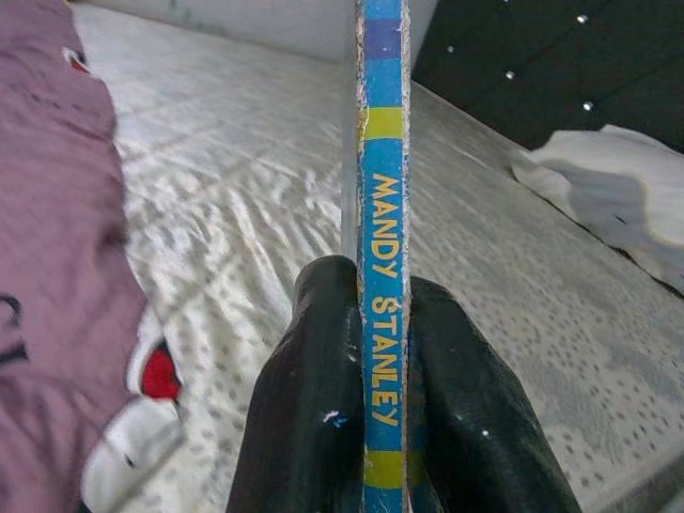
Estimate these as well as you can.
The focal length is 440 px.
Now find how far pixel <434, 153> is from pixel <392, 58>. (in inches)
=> 37.4
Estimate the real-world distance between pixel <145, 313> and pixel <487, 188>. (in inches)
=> 29.4
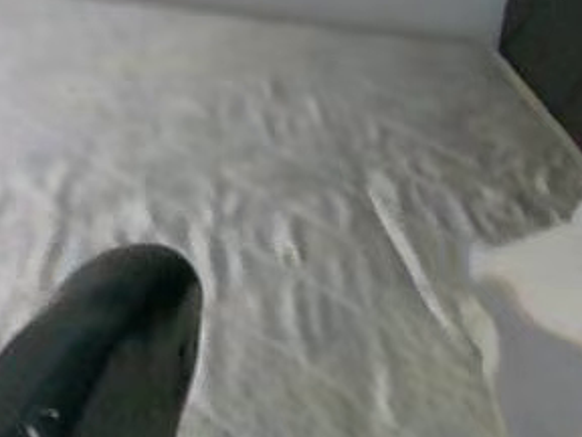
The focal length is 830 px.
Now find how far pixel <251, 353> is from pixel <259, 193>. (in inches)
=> 10.5
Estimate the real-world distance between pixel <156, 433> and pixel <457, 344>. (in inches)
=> 26.2
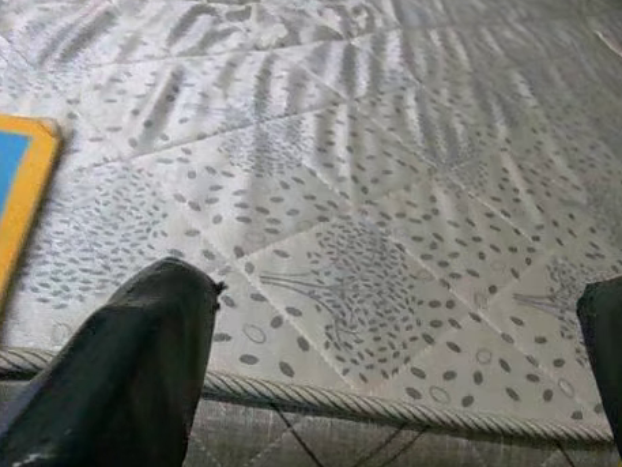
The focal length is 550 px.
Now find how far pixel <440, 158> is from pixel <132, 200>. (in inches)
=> 9.6
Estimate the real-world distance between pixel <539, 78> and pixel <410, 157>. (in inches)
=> 12.5
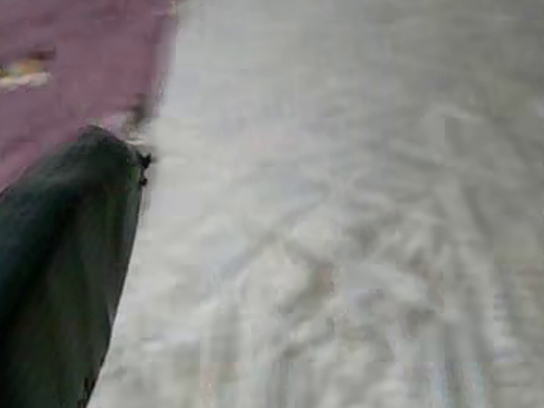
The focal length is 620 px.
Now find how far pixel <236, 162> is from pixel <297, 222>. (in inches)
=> 5.8
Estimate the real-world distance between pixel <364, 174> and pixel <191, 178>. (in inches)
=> 8.7
